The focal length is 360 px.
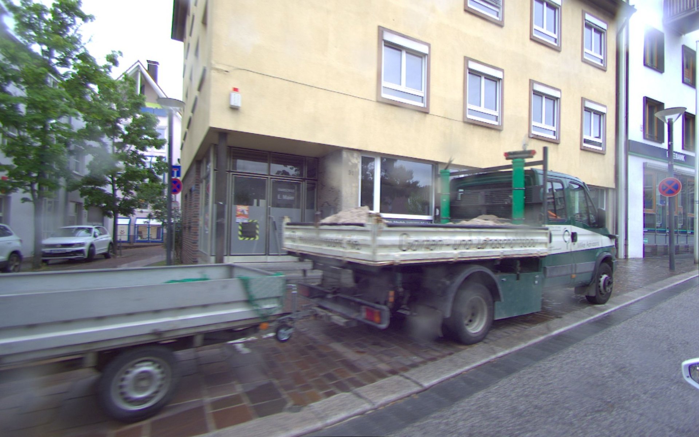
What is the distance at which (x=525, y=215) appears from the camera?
5.51 m

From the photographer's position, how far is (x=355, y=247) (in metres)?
3.73

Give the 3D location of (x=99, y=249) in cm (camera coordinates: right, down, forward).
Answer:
(-1215, 132, 1725)

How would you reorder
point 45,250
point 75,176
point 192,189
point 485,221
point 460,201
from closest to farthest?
point 485,221 → point 460,201 → point 192,189 → point 45,250 → point 75,176

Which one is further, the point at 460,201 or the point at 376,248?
the point at 460,201

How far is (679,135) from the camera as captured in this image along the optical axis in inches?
709

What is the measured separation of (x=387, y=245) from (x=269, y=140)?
18.9 feet

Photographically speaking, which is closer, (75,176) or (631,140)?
(631,140)

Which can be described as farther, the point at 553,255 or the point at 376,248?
the point at 553,255

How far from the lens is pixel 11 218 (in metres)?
15.8

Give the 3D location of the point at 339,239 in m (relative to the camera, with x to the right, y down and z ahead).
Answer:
(-0.14, 0.19, 3.92)

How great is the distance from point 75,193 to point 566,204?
26007mm

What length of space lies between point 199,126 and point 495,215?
278 inches

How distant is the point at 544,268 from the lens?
5419 mm

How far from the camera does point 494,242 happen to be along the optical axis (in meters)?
4.47

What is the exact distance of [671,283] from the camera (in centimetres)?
856

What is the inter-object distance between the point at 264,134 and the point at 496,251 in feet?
18.3

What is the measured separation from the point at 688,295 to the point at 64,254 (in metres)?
20.6

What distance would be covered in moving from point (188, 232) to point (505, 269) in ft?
35.5

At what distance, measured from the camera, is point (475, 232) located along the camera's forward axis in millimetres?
4324

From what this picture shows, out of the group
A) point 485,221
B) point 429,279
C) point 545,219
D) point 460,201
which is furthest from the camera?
point 460,201

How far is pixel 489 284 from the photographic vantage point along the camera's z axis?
15.3ft

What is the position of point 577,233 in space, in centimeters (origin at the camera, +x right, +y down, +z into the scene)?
(381, 20, 605)
